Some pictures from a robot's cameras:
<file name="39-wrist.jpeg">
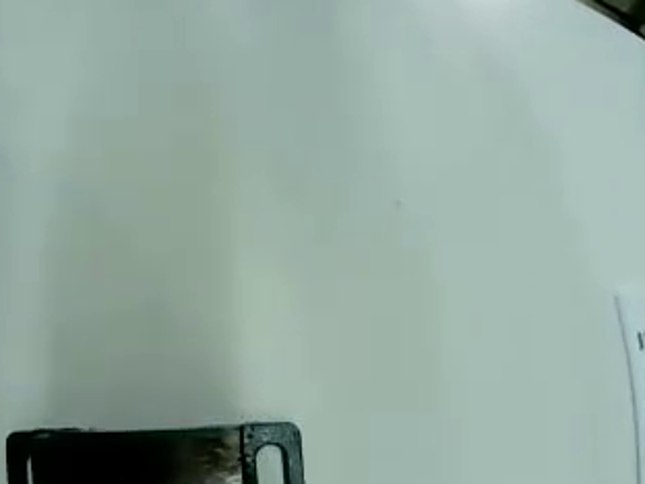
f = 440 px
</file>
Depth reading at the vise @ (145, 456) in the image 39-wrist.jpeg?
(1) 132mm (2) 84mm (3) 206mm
1
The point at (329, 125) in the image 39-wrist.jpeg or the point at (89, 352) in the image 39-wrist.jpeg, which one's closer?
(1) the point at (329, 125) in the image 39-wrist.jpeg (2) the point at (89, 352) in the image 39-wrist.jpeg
2
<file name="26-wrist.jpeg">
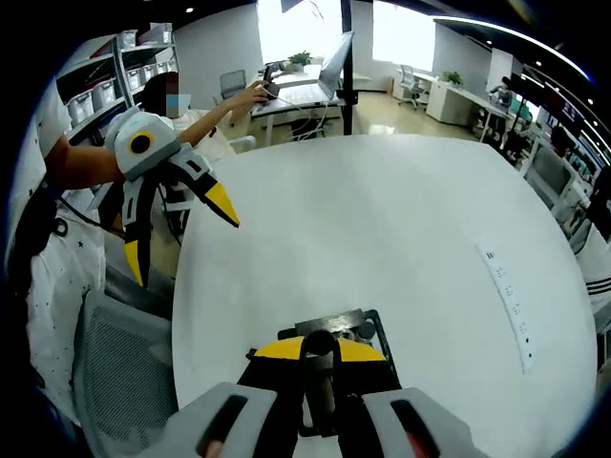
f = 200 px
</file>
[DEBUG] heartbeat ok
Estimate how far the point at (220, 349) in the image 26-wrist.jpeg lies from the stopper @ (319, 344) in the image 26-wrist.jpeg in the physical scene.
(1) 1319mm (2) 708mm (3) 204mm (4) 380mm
3
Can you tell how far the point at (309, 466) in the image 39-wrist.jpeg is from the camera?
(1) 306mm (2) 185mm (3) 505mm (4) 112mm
2
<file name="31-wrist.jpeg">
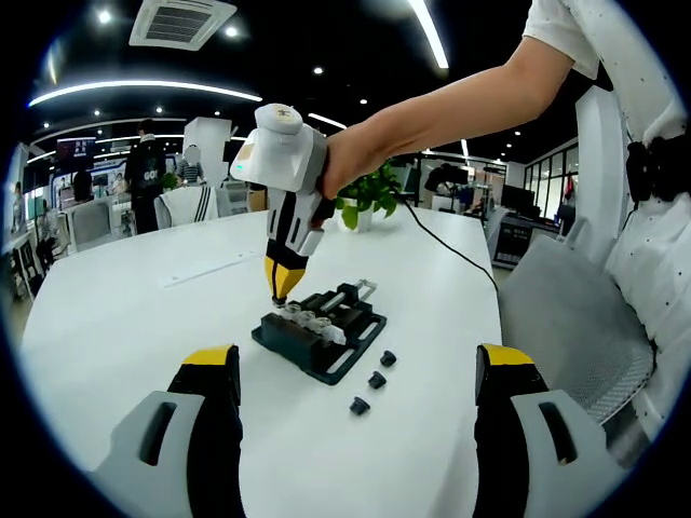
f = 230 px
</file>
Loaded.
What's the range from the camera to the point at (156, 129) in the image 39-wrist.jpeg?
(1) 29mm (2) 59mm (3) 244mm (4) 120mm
3
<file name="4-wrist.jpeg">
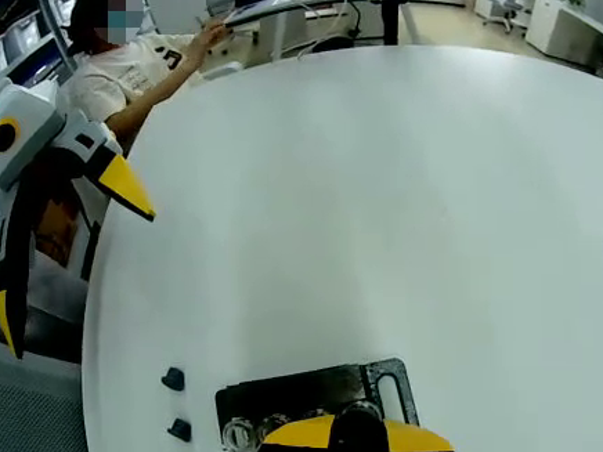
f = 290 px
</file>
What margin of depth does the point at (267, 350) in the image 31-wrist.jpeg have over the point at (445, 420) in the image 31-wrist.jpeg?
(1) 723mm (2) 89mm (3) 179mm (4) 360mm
2
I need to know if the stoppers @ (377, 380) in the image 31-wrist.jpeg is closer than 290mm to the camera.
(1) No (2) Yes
2
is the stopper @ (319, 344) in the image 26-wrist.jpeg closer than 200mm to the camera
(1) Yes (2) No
1
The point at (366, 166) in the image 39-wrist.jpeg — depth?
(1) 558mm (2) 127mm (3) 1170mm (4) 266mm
4
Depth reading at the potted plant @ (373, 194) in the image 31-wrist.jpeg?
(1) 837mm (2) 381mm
1
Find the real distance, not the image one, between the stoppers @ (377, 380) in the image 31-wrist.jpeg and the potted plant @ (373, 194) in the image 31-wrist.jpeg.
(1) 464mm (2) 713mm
2
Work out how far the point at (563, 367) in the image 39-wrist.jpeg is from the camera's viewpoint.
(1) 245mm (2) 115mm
1
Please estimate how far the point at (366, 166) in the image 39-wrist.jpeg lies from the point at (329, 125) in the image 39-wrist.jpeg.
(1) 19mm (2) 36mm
2
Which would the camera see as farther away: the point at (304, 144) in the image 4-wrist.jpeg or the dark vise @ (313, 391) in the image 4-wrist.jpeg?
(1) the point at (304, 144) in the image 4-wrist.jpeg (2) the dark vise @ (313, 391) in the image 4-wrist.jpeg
1
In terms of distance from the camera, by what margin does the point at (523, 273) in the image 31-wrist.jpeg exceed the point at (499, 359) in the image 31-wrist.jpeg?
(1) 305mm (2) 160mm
1
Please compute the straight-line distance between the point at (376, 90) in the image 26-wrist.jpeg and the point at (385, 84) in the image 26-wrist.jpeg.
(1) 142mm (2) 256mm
2
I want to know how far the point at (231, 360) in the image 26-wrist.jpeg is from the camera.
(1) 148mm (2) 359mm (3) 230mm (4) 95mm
3
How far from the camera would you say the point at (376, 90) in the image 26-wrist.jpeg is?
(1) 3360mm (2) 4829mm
1
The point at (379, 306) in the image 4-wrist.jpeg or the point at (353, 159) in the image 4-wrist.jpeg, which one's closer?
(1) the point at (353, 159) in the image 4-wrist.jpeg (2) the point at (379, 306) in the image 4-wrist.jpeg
2
